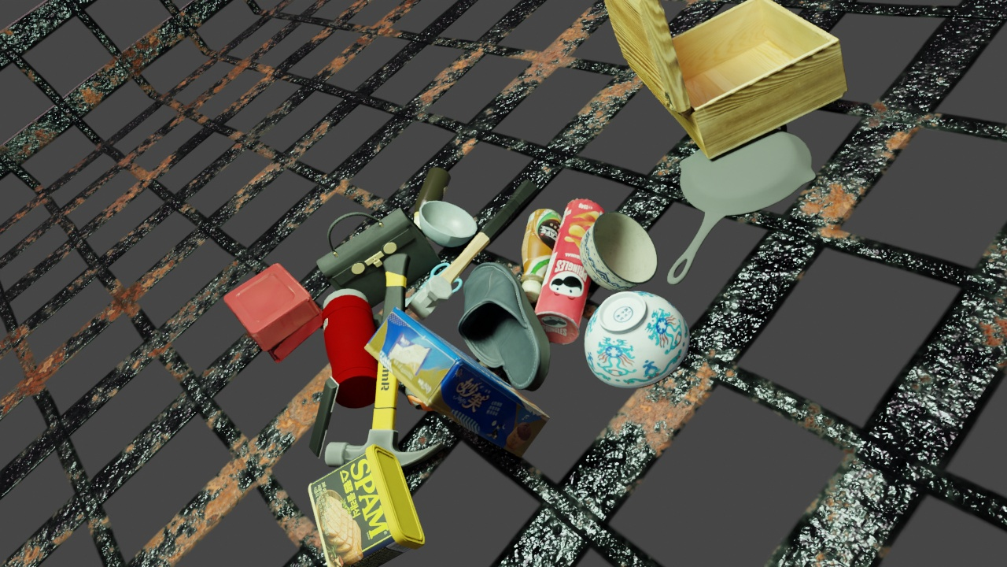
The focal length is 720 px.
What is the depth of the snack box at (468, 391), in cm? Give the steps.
Edge pixels: (376, 331), (533, 440)
Actual size parallel to the image plane: about 24.5 cm
Size in the image = sqrt((533 - 376)^2 + (440 - 331)^2) = 191 px
Depth = focal length * actual size / size in the image = 720 * 24.5 / 191 = 92.4 cm
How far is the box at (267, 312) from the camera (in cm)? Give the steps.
Edge pixels: (248, 279), (302, 342)
Actual size parallel to the image plane: about 15.1 cm
Size in the image = sqrt((302 - 248)^2 + (342 - 279)^2) = 83 px
Depth = focal length * actual size / size in the image = 720 * 15.1 / 83 = 131.0 cm
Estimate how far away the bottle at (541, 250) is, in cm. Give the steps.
Edge pixels: (555, 210), (529, 301)
Actual size parallel to the image plane: about 14.9 cm
Size in the image = sqrt((555 - 529)^2 + (301 - 210)^2) = 95 px
Depth = focal length * actual size / size in the image = 720 * 14.9 / 95 = 112.9 cm
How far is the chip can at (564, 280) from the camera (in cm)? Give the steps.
Edge pixels: (585, 199), (551, 343)
Actual size parallel to the image plane: about 22.2 cm
Size in the image = sqrt((585 - 551)^2 + (343 - 199)^2) = 148 px
Depth = focal length * actual size / size in the image = 720 * 22.2 / 148 = 108.0 cm
